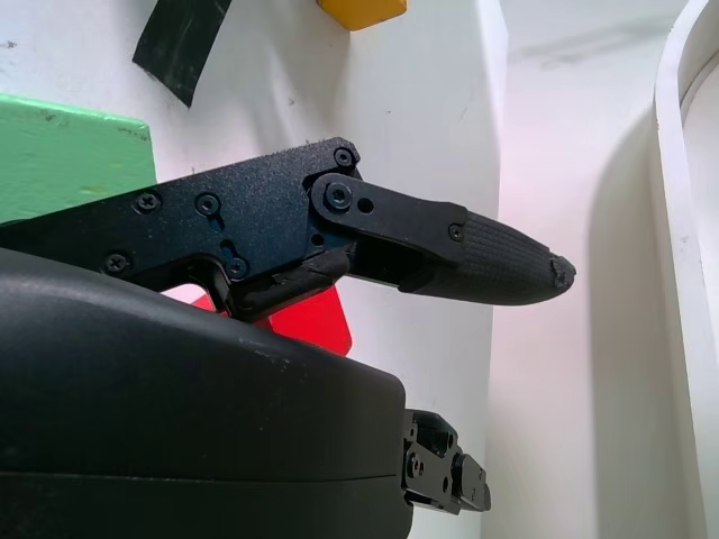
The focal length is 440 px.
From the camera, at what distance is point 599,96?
2.552ft

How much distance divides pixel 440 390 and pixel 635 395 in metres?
0.331

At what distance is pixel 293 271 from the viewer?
0.280 feet

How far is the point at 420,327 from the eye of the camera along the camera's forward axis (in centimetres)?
39.4

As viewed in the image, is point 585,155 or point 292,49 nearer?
point 292,49

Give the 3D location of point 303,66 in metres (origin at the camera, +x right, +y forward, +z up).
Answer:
(-0.040, 0.268, 0.124)

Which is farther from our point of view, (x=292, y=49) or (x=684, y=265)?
(x=684, y=265)

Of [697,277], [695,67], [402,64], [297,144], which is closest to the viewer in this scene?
[297,144]

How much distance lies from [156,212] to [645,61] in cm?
94.1

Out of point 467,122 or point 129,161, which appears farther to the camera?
point 467,122

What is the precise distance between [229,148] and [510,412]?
56.8 centimetres

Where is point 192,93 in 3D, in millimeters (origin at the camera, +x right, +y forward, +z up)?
(-78, 195, 78)

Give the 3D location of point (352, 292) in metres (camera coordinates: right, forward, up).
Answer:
(-0.011, 0.300, -0.015)

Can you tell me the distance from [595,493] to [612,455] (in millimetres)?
54

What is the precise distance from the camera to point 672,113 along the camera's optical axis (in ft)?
1.976

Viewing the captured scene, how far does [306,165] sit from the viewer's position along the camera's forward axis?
0.291 feet

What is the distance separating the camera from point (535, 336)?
2.173ft

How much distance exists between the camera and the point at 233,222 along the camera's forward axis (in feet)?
0.264

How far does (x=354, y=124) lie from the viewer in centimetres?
31.8

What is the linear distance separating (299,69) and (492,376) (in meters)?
0.537

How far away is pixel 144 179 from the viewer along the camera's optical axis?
12.1 centimetres

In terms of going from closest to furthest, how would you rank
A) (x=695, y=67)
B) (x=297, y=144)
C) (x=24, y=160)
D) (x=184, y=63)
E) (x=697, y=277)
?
(x=24, y=160), (x=184, y=63), (x=297, y=144), (x=697, y=277), (x=695, y=67)
